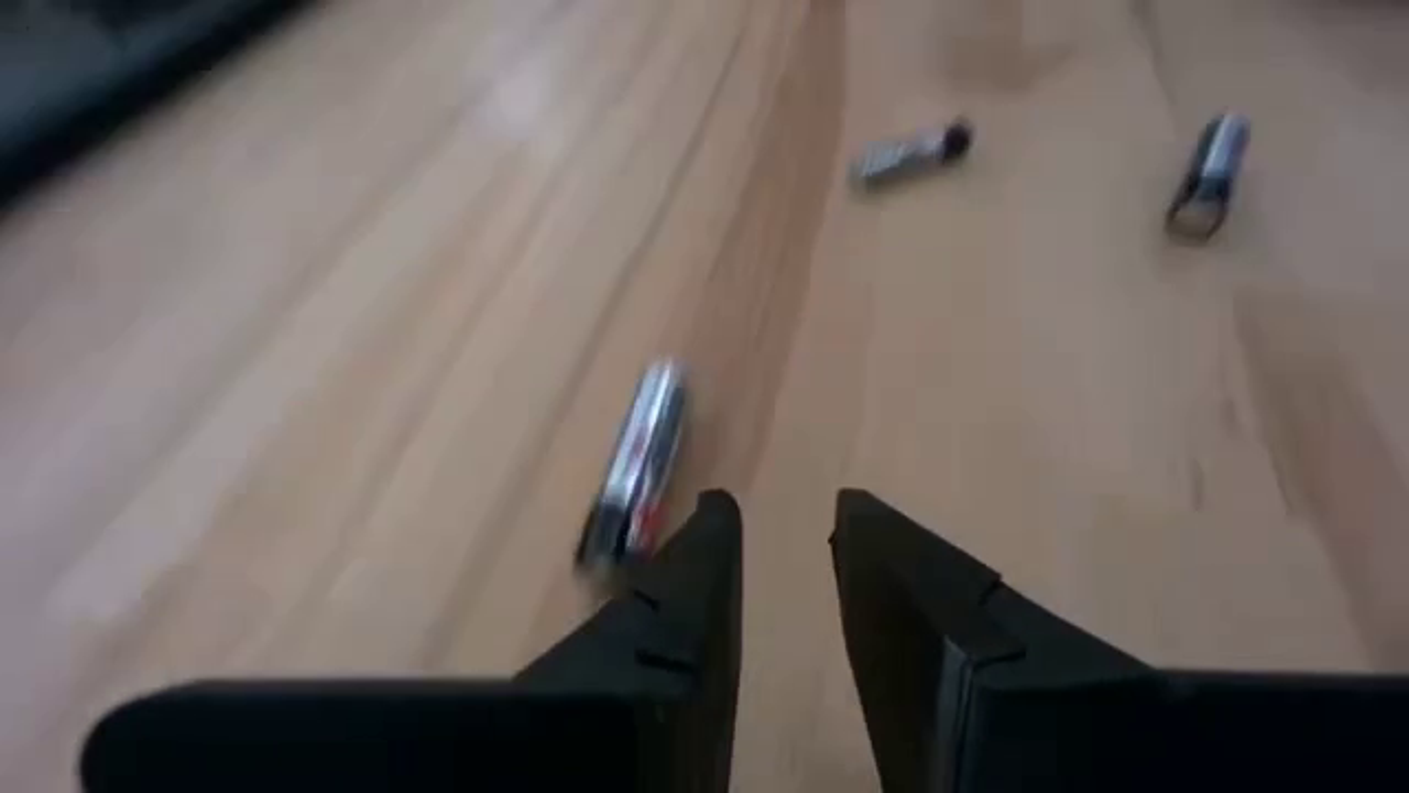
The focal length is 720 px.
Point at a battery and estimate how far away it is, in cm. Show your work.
Pixel: (624, 518)
Edge pixels: (609, 458), (668, 477)
Apparent size = √((668 - 609)² + (477 - 458)²) = 62 px
Physical size ≈ 1.4 cm
Depth = focal length · physical size / apparent size = 720 · 1.4 / 62 = 16.3 cm
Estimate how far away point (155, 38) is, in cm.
30.0
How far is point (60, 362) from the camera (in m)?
0.20
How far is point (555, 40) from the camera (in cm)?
31.8
